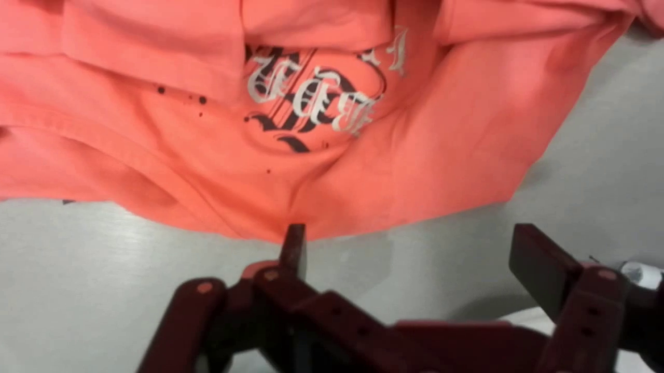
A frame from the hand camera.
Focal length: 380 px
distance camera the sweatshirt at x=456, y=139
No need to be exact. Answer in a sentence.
The distance from the camera to the sweatshirt at x=456, y=139 is 22 centimetres.
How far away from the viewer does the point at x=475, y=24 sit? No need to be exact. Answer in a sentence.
The camera is separated from the point at x=475, y=24 by 19 centimetres.
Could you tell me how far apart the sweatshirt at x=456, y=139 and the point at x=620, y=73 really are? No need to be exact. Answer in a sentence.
The actual distance between the sweatshirt at x=456, y=139 and the point at x=620, y=73 is close to 12 centimetres.
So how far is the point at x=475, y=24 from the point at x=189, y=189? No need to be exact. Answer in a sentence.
The direct distance between the point at x=475, y=24 and the point at x=189, y=189 works out to 18 centimetres.
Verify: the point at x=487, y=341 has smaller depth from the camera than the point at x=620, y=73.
Yes
